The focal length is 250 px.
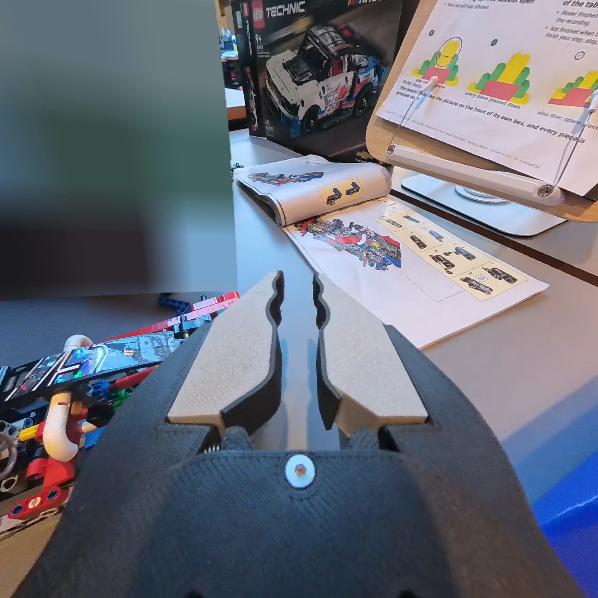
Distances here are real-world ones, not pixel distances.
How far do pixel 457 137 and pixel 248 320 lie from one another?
14.47 inches

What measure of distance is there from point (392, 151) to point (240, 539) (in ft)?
1.417

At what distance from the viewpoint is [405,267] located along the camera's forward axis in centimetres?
28.8

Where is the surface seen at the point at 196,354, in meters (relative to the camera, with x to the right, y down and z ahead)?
(-0.033, 0.018, 0.081)

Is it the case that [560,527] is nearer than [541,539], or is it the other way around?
[541,539]

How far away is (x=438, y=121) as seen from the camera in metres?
0.326

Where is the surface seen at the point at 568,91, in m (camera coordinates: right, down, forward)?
(0.265, -0.204, 0.247)

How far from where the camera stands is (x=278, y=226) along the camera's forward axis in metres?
0.371

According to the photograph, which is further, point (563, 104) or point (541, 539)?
point (563, 104)

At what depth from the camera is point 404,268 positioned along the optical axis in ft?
0.942

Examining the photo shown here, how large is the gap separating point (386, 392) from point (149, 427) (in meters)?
0.061

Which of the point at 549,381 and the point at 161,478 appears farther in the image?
the point at 549,381

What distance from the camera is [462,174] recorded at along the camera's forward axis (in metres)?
0.299

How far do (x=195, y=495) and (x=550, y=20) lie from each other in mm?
466

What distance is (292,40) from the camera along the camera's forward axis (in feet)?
1.659

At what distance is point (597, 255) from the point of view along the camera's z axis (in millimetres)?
292

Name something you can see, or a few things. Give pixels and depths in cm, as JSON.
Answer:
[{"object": "model", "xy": [81, 365], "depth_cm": 13.8}, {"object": "wooden document stand", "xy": [469, 158], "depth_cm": 30.8}]

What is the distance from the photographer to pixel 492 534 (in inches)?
1.66
